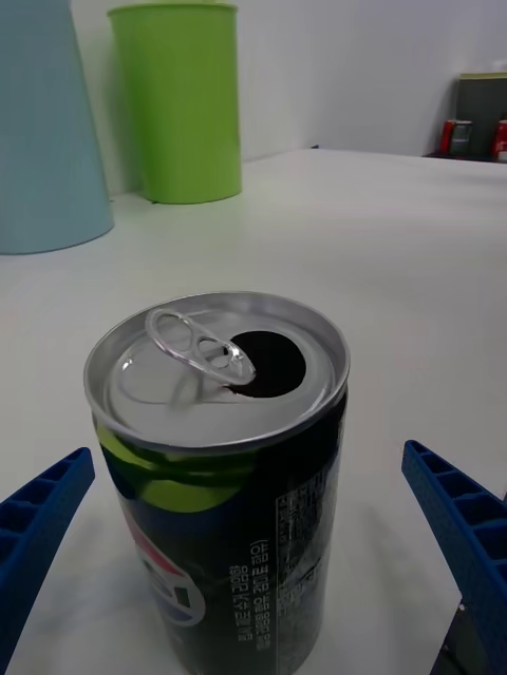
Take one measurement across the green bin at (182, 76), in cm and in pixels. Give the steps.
Physical size ≈ 13.9 cm
Edge pixels: (130, 104), (237, 101)
Size in the image = √((237 − 130)² + (104 − 101)²) = 107 px
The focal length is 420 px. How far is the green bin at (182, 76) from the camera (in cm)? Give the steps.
Distance from the camera = focal length × physical size / size in the image = 420 × 13.9 / 107 = 54.6 cm
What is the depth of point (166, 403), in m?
0.075
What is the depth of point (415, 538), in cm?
15.6
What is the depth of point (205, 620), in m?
0.094
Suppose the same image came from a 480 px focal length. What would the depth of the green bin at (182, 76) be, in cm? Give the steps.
Distance from the camera = focal length × physical size / size in the image = 480 × 13.9 / 107 = 62.4 cm
